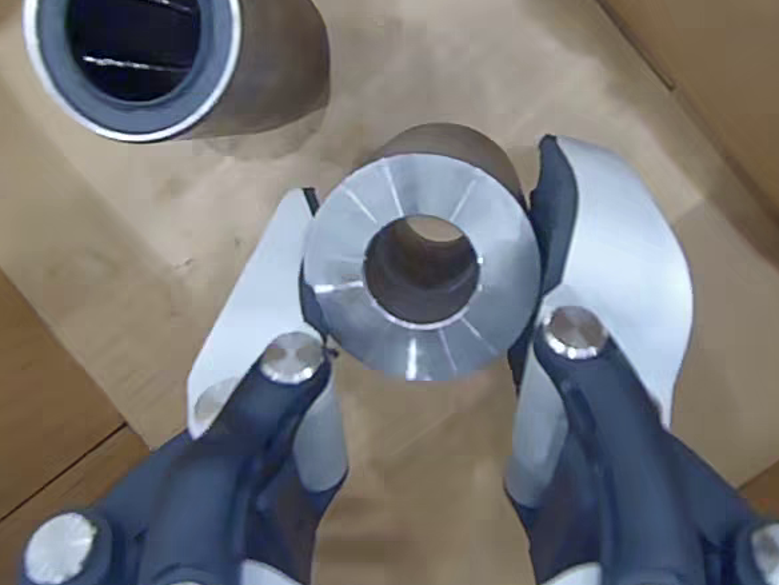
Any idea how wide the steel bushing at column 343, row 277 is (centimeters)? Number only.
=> 3.6
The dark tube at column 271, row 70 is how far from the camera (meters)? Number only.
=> 0.156
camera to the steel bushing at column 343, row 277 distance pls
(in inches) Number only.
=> 3.9
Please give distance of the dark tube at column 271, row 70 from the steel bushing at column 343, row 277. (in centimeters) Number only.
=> 7.8
